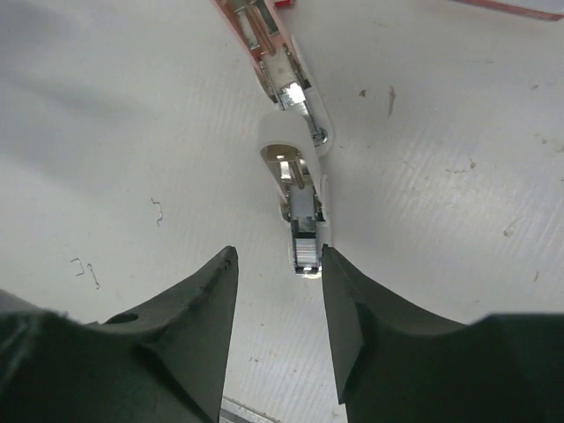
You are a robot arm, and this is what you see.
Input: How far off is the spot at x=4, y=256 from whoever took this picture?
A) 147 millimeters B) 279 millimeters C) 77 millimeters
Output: B
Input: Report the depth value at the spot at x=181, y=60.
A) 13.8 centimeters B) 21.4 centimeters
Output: B
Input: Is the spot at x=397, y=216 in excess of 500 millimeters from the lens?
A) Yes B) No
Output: B
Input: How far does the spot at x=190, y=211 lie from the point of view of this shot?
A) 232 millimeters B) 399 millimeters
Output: A
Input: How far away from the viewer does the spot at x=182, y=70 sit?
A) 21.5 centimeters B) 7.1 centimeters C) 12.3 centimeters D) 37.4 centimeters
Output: A
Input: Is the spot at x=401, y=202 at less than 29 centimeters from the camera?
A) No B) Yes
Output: B
